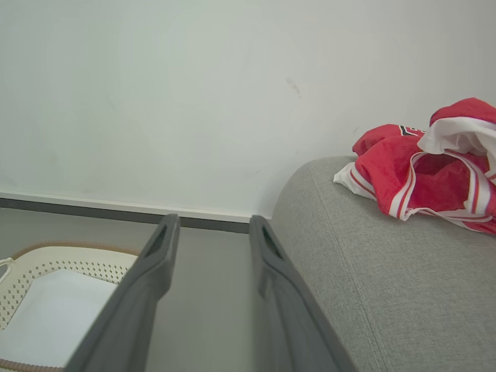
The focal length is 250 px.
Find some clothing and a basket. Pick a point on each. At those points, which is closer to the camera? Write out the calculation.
Clothing: pixel (451, 170), depth ≈ 28.5 cm
Basket: pixel (42, 268), depth ≈ 53.7 cm
Compare the depths: 28.5 < 53.7
Closer to the camera: clothing
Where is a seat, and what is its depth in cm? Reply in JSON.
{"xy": [378, 289], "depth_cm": 24.6}
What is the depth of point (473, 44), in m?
0.46
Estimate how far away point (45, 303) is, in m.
0.51
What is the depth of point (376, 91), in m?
0.53
